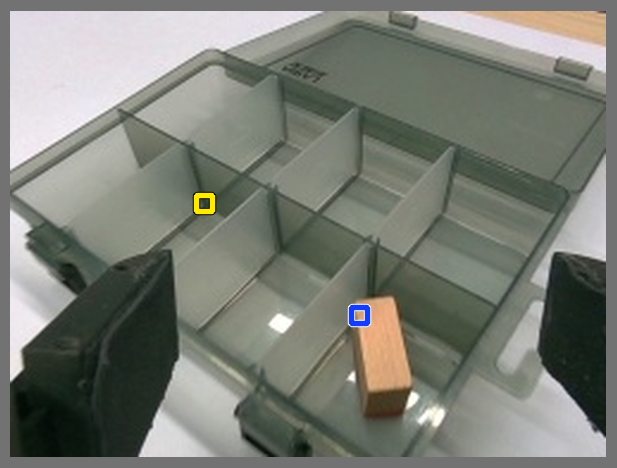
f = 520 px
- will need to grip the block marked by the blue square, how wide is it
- 0.7 in
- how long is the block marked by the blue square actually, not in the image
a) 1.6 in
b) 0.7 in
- a)
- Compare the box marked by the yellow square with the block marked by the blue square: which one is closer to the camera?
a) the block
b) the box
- a)
